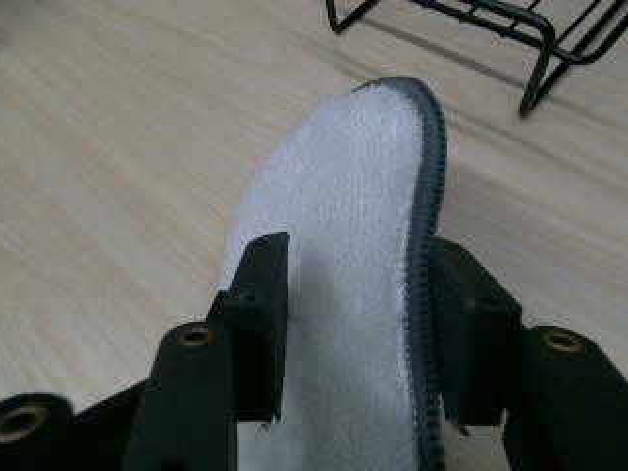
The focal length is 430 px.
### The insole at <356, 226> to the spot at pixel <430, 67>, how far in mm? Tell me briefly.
Somewhere around 131mm.

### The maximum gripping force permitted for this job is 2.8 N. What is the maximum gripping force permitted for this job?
The maximum permitted gripping force is 2.8 N.

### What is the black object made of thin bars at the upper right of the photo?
A wire rack

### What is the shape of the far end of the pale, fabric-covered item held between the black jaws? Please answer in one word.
Rounded

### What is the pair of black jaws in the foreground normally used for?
The jaws are normally used for gripping and holding objects.

